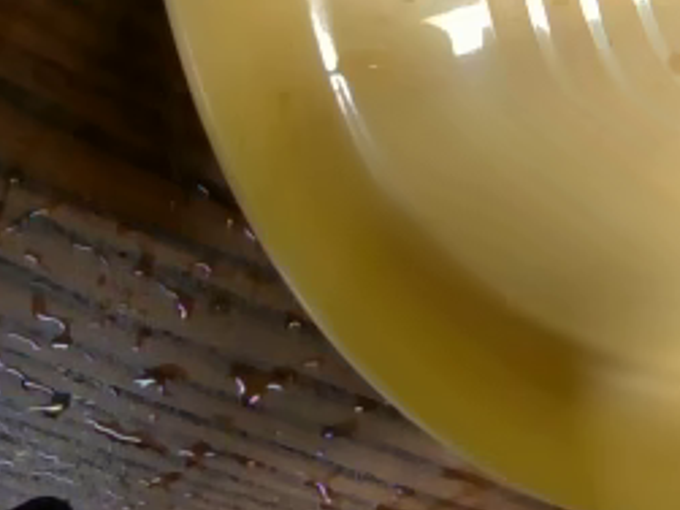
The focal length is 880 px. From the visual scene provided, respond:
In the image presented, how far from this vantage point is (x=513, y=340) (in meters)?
0.134

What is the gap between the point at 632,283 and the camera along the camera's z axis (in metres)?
0.134

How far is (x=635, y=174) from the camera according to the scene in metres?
0.128

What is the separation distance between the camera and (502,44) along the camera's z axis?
120mm

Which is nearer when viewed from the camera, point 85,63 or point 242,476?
point 85,63

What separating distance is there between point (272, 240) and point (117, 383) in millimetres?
45

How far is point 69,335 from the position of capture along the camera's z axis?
5.45 inches

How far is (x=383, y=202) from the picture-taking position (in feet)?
0.412

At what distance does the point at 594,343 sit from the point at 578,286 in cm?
1.0

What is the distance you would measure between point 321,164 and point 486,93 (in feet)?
0.083

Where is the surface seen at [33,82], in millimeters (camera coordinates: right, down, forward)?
(-39, -23, 124)

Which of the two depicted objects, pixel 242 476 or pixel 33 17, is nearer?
pixel 33 17

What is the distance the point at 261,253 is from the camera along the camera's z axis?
0.136m

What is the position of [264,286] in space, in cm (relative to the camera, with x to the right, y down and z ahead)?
(-1.1, 0.5, 13.8)

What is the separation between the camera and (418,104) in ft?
0.401

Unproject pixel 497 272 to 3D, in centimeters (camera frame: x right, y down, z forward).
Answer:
(2.4, 0.3, 13.2)

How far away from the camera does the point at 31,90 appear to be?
0.409 ft

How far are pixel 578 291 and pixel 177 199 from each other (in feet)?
0.201

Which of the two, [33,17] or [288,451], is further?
[288,451]

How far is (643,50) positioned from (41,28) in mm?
81

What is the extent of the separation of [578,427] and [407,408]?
0.030 m
